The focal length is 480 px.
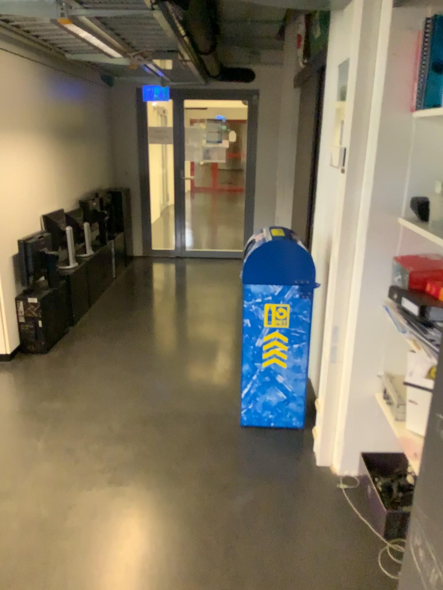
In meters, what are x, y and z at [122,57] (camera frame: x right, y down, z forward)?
(-0.69, -1.61, 3.37)

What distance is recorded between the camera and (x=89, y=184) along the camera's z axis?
196 inches

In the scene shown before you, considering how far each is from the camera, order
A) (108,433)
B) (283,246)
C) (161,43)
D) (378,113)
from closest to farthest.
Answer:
(378,113), (283,246), (108,433), (161,43)

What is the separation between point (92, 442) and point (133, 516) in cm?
60

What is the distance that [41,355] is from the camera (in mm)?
3572

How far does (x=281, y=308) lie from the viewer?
2480 millimetres

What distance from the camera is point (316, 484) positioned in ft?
7.45

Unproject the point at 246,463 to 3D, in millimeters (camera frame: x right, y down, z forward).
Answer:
(132, 876, 2418)

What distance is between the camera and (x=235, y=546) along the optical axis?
193 cm

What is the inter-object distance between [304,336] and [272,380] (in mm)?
302

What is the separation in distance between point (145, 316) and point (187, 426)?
179 cm

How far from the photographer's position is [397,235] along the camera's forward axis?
197 cm

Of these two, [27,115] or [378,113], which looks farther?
[27,115]

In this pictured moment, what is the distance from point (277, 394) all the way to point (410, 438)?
90 cm

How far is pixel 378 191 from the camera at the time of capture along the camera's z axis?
194cm

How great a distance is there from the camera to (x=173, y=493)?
220 cm

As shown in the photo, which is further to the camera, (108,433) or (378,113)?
(108,433)

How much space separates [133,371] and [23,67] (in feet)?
7.45

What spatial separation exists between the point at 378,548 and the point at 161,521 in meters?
0.88

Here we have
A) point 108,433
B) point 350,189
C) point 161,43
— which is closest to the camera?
point 350,189

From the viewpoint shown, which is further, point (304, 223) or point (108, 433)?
point (304, 223)

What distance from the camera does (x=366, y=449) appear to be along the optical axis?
2275 mm

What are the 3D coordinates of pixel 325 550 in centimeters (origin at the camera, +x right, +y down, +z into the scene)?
(41, 104, 191)
